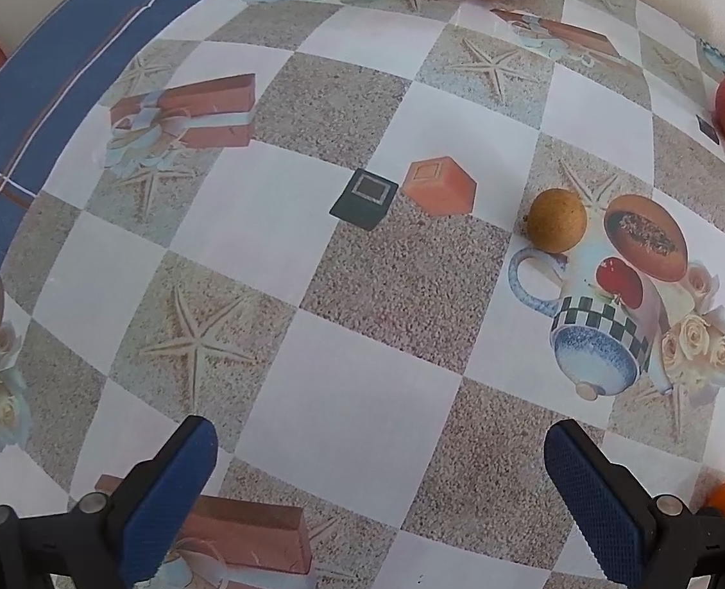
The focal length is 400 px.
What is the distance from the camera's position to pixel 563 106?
0.572ft

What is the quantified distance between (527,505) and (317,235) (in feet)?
0.449

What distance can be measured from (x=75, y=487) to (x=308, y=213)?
0.549 ft

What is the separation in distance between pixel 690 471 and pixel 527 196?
6.14 inches

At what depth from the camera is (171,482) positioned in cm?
7.7

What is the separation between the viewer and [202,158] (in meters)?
0.171

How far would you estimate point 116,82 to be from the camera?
0.195 meters

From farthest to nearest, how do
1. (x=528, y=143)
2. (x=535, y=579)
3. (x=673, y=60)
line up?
1. (x=673, y=60)
2. (x=528, y=143)
3. (x=535, y=579)

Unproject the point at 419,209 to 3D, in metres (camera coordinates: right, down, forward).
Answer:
(0.023, -0.035, 0.159)

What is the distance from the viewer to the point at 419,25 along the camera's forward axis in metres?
0.194

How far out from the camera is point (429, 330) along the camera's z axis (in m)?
0.148

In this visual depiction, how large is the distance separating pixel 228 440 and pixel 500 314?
11.6cm

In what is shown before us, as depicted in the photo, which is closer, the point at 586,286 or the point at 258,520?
the point at 258,520

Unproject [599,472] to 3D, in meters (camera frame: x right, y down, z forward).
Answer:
(0.055, 0.041, 0.073)

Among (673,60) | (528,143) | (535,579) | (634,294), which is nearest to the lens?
(535,579)

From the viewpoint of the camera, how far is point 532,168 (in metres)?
0.164

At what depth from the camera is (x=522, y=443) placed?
0.134 m

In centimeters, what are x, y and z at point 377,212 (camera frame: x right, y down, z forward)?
(0.6, -3.4, 16.0)

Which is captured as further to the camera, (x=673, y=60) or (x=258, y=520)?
(x=673, y=60)

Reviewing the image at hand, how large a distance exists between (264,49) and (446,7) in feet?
0.392

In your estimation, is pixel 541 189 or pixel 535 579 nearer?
pixel 535 579

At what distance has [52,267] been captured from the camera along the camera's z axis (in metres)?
0.161

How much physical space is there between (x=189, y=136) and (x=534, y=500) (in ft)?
0.743
